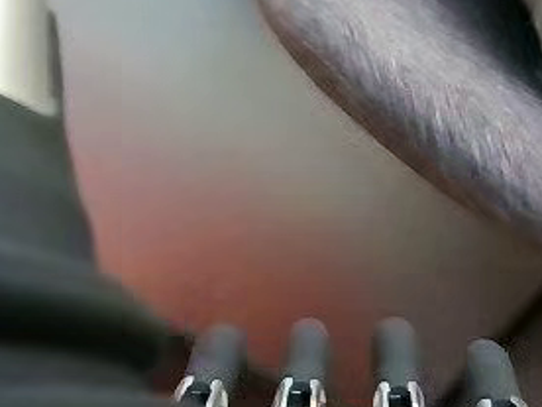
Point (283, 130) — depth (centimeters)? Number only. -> 79.1
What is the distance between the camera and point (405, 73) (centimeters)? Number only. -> 36.0
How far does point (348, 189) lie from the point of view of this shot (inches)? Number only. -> 32.7
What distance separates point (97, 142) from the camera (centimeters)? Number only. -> 77.9
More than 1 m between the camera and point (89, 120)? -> no
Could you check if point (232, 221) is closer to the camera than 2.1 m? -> yes
